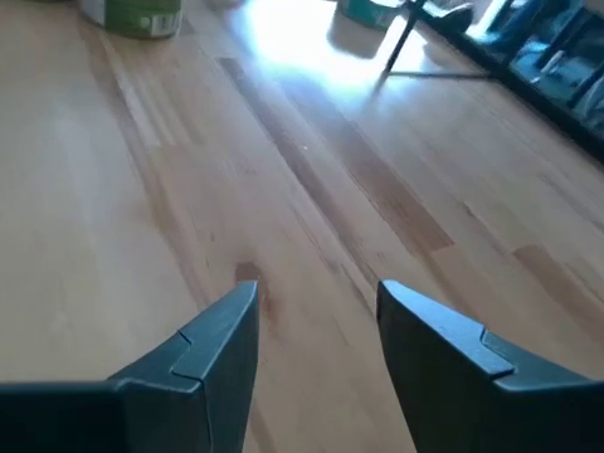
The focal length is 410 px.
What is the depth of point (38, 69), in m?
0.263
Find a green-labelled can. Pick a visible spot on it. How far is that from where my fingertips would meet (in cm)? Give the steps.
Where the fingertips would meet: pixel (326, 298), depth ≈ 10.9 cm
Green-labelled can: pixel (145, 19), depth ≈ 31.9 cm
Forward = object depth − fingertip depth = 31.9 − 10.9 = 21.0 cm
Right of the fingertips ≈ -12.2 cm
Down from the fingertips ≈ -18.3 cm
Total distance = √(forward² + right² + down²) = √(21.0² + (-12.2)² + (-18.3)²) = 30.4 cm
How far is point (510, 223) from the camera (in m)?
0.317
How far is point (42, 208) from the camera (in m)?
0.194
